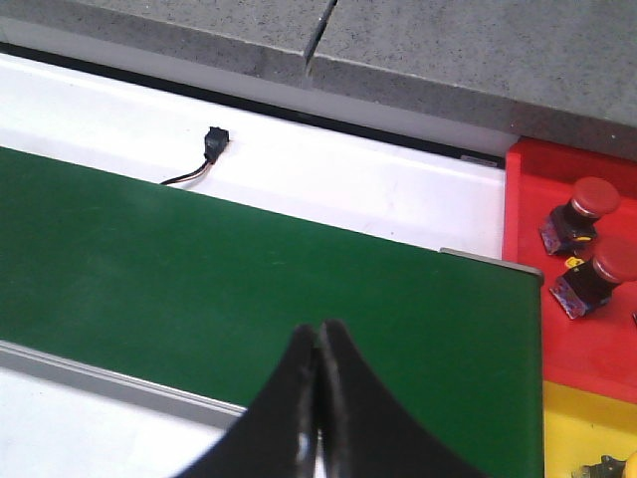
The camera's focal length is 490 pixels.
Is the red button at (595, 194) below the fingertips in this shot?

no

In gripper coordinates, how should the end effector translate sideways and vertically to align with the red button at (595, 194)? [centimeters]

right by 22.4 and down by 4.3

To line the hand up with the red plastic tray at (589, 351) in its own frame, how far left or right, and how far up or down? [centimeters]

right by 21.7 and down by 15.9

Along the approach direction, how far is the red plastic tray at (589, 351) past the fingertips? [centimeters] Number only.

23.2

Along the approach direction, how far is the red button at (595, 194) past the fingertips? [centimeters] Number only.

27.9

